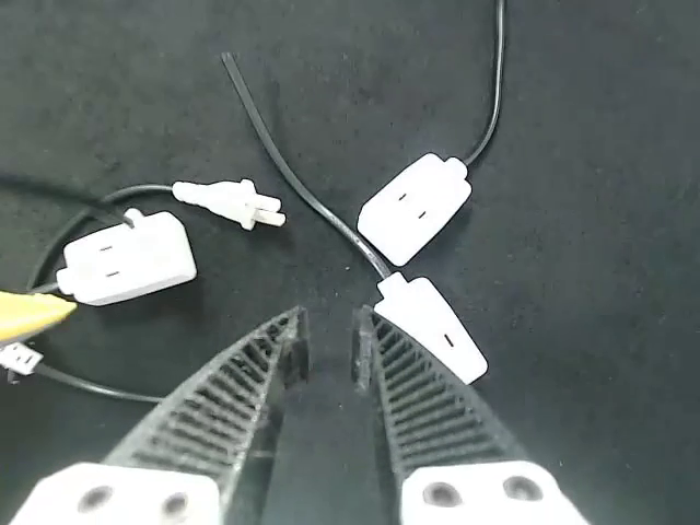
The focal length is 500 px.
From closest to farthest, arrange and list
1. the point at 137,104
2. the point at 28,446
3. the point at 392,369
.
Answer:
1. the point at 392,369
2. the point at 28,446
3. the point at 137,104

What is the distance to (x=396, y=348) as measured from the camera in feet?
0.37

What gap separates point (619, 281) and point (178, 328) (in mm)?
206

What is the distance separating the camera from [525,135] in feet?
0.82

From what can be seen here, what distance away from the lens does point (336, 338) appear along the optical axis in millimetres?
226

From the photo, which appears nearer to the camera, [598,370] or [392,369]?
[392,369]

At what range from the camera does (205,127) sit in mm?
245

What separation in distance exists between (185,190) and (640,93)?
0.23 metres

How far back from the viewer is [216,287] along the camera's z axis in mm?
229

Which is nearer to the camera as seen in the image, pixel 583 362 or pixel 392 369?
pixel 392 369

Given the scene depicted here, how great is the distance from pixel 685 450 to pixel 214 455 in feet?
0.75

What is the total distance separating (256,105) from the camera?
24.8 cm

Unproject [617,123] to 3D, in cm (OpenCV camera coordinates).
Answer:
(13.9, -6.7, 25.3)

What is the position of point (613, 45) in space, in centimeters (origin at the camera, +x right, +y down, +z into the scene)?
(14.2, -11.1, 26.2)

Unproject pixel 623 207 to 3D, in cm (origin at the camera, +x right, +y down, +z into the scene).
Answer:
(13.7, -2.4, 24.4)

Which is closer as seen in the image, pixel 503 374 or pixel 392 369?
pixel 392 369

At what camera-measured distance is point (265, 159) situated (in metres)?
0.24

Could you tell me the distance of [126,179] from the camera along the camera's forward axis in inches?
9.36

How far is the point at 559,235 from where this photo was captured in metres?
0.24

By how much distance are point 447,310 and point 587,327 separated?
7.3cm

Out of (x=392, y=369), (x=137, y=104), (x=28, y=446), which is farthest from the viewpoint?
(x=137, y=104)

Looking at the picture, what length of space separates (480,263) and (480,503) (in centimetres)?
17.2

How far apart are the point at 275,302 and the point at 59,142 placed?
0.13 meters
